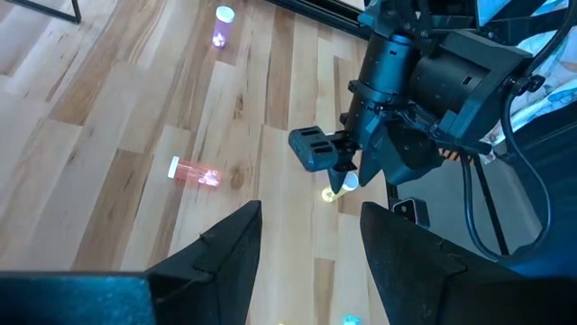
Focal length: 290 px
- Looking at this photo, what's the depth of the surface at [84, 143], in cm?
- 34.7 cm
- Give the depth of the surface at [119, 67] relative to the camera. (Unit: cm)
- 40.6 cm
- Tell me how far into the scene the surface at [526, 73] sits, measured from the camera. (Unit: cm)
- 20.9 cm
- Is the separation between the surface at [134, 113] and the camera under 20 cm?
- no
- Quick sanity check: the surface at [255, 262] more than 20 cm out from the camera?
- no
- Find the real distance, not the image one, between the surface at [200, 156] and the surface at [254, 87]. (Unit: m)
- 0.158 m
